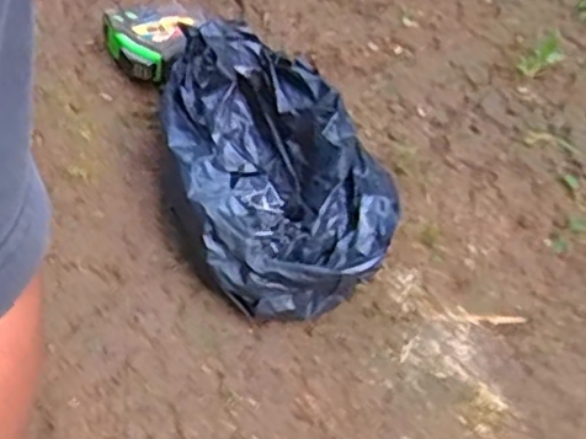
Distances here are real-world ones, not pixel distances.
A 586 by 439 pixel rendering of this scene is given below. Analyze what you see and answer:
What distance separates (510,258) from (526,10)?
0.27 m

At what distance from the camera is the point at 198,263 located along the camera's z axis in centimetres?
51.6

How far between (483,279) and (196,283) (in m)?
0.20

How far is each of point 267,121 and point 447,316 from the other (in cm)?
19.1

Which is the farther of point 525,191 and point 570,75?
point 570,75

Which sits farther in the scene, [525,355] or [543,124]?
[543,124]

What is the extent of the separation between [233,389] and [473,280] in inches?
7.59

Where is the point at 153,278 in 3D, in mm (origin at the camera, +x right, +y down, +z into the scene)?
(-96, 41, 508)

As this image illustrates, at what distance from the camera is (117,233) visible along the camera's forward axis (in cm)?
52.1

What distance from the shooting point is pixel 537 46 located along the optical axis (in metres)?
0.68

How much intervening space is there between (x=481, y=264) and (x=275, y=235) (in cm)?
15.0

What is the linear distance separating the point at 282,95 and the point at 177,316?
7.36 inches

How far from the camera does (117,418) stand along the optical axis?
1.488 feet

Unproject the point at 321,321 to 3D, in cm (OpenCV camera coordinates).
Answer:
(1.8, 6.8, 51.0)

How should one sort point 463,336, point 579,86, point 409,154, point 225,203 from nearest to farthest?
point 225,203
point 463,336
point 409,154
point 579,86

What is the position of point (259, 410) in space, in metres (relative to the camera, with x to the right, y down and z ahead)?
(-0.022, 0.119, 0.470)

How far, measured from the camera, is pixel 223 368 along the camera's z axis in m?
0.48

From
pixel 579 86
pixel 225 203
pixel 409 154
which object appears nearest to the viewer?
pixel 225 203

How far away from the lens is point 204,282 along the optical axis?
51.4cm

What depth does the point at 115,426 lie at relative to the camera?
45.1cm

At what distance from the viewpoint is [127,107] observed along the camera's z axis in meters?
0.59

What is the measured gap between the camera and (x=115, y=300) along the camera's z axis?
0.49 m

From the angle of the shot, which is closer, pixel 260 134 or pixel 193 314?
pixel 193 314
